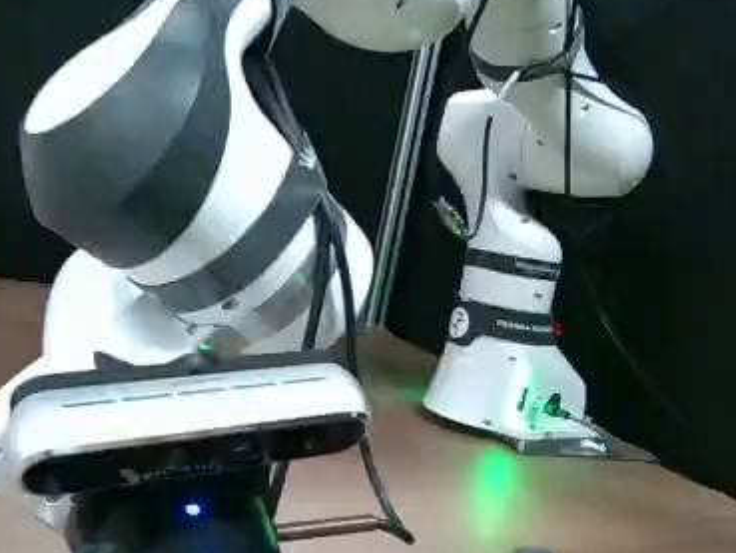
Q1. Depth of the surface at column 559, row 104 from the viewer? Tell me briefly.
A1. 77.2 cm, roughly.

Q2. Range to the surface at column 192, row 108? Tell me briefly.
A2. 29.6 cm from the camera.

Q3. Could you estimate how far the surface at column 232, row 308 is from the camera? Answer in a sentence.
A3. The camera is 33.7 cm from the surface at column 232, row 308.

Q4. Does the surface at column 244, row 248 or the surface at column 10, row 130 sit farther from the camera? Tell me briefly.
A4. Probably the surface at column 10, row 130.

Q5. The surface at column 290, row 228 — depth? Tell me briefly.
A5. 33.1 cm.

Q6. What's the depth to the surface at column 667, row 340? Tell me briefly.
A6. Somewhere near 90.6 cm.

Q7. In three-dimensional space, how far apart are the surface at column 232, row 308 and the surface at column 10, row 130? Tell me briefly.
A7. Roughly 104.4 cm in a straight line.

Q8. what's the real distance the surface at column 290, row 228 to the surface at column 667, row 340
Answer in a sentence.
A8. I'd say 69.7 cm.

